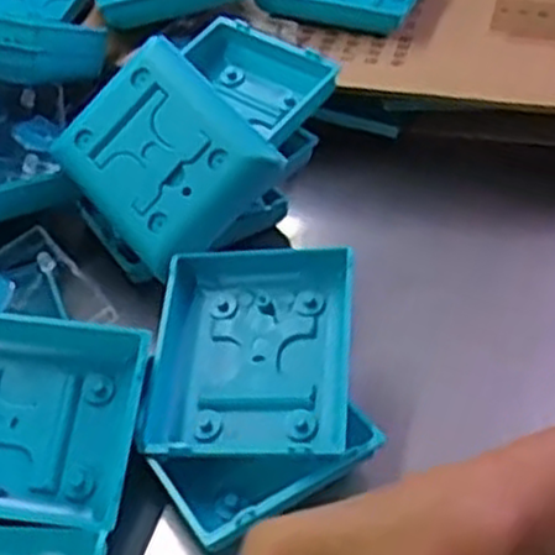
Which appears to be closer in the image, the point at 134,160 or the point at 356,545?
the point at 356,545

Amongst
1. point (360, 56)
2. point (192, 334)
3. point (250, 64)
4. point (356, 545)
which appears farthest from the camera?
point (360, 56)

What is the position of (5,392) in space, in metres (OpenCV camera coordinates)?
(-0.130, 0.055, 0.431)

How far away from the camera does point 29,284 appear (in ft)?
1.70

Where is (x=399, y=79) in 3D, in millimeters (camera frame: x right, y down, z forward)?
(78, -127, 583)

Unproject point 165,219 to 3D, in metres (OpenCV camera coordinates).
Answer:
(-0.059, -0.031, 0.478)

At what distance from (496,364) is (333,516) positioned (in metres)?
0.23

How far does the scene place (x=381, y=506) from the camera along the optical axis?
0.980ft

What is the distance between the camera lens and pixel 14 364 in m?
0.44

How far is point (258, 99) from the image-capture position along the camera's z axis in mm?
544

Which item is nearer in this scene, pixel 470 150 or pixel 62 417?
pixel 62 417

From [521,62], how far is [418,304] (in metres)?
0.18

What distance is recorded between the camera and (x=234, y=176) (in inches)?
18.53

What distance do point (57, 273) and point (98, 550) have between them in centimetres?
18.1

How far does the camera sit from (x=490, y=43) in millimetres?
602

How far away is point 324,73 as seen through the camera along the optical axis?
1.707ft

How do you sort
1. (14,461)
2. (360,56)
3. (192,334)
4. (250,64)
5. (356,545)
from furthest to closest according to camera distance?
1. (360,56)
2. (250,64)
3. (192,334)
4. (14,461)
5. (356,545)

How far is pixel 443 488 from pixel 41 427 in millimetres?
208

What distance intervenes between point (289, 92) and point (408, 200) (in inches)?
5.61

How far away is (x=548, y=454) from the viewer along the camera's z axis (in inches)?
12.42

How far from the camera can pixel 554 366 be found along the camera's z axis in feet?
1.61

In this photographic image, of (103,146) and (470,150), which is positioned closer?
(103,146)

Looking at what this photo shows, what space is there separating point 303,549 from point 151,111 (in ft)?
0.90
